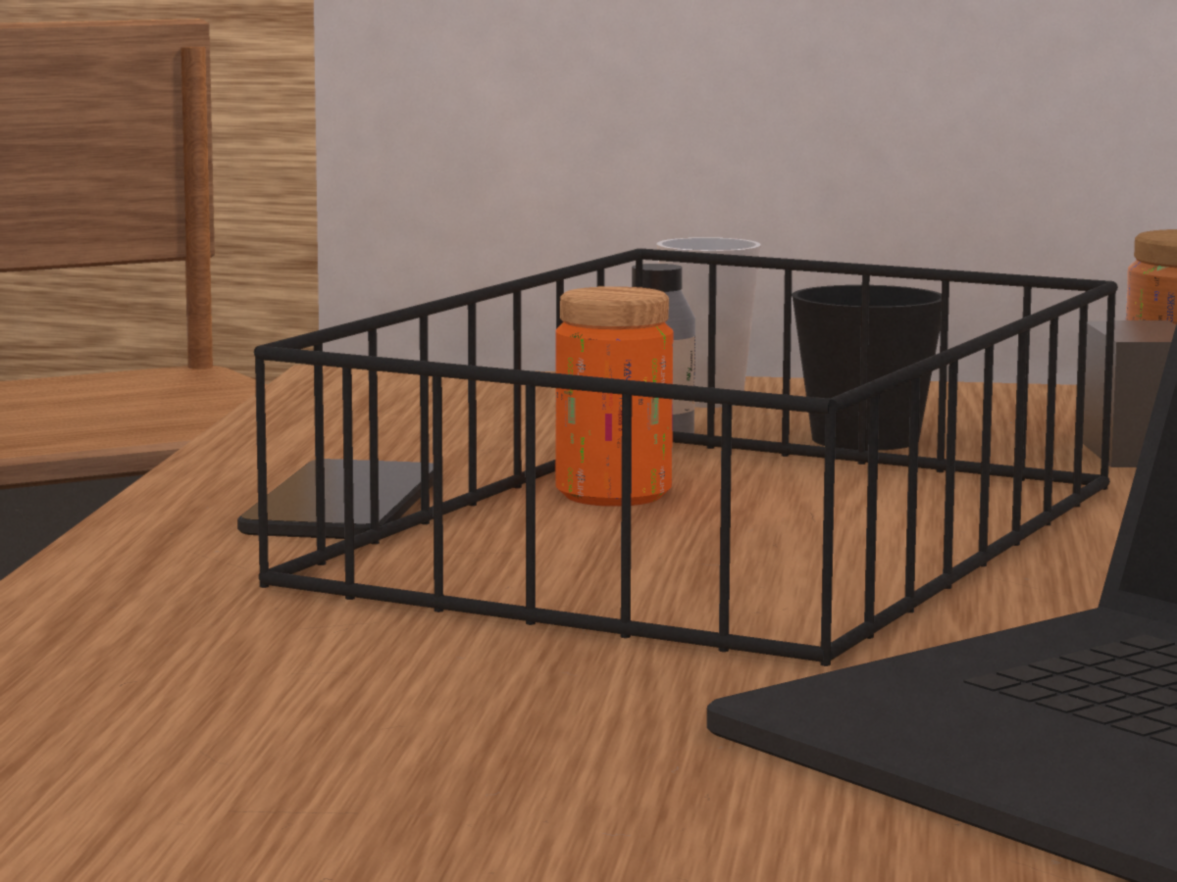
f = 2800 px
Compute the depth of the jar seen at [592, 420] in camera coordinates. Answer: Approximately 1.47 metres.
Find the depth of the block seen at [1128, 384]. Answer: Looks like 1.58 metres.
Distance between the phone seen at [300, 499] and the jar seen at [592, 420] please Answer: I'd say 0.16 metres.
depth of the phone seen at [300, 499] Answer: Depth: 1.46 metres.
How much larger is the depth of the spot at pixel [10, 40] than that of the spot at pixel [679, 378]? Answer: 1.35 metres.
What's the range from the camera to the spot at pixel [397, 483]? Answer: Estimated at 1.50 metres.
